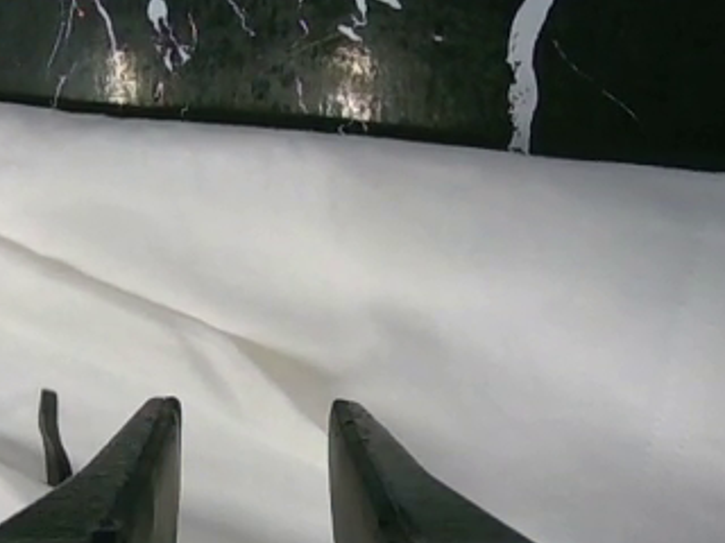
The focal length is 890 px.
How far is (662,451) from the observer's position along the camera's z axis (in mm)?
206

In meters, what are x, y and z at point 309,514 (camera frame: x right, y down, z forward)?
(-0.016, 0.070, 0.253)

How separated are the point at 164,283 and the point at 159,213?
0.85 inches

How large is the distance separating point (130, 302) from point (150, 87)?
62 millimetres

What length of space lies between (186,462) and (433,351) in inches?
3.64

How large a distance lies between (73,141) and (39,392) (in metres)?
0.090

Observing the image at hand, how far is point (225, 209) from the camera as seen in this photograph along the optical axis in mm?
227

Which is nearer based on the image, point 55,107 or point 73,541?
point 73,541

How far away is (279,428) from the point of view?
0.242 m

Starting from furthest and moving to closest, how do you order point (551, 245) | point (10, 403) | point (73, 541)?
1. point (10, 403)
2. point (551, 245)
3. point (73, 541)

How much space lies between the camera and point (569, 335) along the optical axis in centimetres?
20.5

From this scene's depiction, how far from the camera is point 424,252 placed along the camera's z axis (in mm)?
213

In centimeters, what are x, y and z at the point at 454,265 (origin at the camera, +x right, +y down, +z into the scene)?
(2.1, -0.1, 21.1)

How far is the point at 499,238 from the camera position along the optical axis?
0.671ft

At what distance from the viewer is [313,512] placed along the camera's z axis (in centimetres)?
25.2

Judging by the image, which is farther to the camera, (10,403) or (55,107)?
(10,403)

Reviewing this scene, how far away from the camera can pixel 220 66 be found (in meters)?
0.219

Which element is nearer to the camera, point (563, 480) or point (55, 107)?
point (563, 480)

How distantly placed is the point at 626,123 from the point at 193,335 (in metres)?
0.125

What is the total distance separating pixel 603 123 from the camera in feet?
0.622

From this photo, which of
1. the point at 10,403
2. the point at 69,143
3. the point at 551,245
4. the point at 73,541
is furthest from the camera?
the point at 10,403

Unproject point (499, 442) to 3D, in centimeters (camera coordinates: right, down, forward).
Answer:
(3.3, 4.2, 22.1)

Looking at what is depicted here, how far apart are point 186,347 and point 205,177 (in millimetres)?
51
